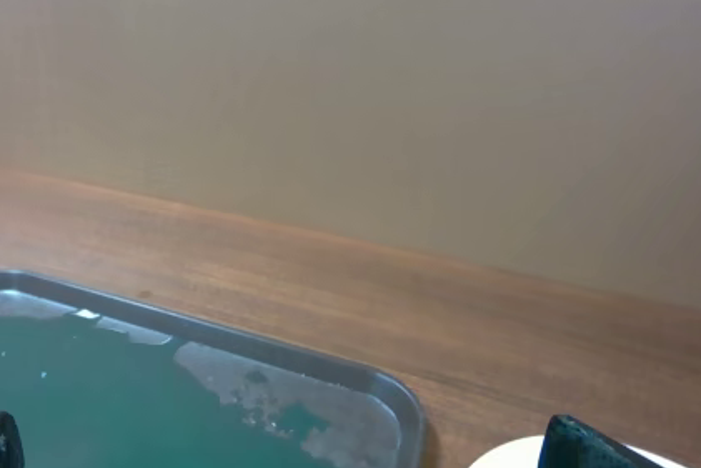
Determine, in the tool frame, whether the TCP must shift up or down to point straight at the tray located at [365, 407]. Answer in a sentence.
In the gripper frame, the vertical direction toward the tray located at [365, 407] is down.
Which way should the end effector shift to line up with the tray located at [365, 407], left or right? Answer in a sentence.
Relative to the gripper, the tray located at [365, 407] is on the right.
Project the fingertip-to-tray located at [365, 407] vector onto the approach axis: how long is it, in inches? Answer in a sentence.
The remaining forward travel before the fingers are even with the tray located at [365, 407] is 8.7 inches.
